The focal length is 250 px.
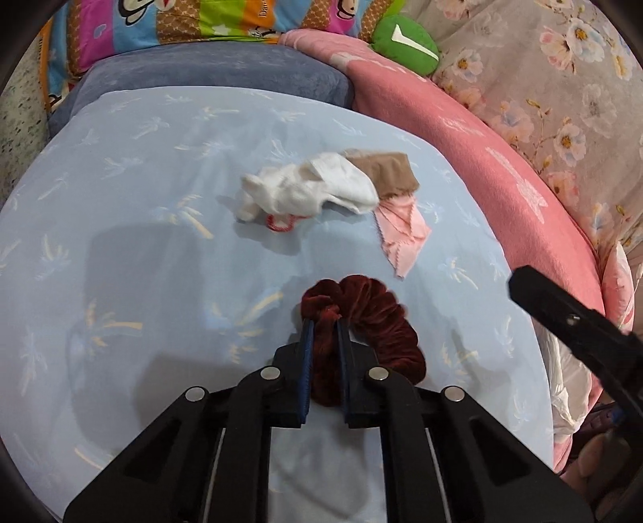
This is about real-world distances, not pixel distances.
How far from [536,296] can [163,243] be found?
0.211 meters

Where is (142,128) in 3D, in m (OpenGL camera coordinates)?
(-0.208, 0.152, -0.189)

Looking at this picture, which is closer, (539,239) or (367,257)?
(367,257)

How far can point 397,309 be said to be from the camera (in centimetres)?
14.8

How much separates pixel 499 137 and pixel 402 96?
0.560m

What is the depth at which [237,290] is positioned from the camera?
5.58 inches

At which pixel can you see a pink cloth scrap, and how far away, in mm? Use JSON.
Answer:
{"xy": [402, 233], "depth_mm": 215}

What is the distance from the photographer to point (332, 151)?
25.9cm

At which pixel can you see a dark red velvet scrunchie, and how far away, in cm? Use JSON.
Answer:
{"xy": [374, 318], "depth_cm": 14.1}

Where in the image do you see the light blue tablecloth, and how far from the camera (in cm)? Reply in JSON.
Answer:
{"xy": [141, 241], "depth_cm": 13.2}

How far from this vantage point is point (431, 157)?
0.368 meters

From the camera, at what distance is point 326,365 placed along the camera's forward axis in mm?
111

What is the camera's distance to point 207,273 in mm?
140

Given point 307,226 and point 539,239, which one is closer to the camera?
point 307,226

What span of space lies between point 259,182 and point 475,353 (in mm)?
214

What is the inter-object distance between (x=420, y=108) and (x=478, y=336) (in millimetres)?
501

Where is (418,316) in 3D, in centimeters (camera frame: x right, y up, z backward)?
(7.0, -4.1, -17.8)

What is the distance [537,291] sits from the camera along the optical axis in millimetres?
79

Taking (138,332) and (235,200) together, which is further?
(235,200)

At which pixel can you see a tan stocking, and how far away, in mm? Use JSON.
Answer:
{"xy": [388, 173], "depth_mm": 193}

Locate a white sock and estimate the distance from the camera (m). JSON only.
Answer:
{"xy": [310, 191], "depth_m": 0.143}

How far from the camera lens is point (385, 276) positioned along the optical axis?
187 millimetres
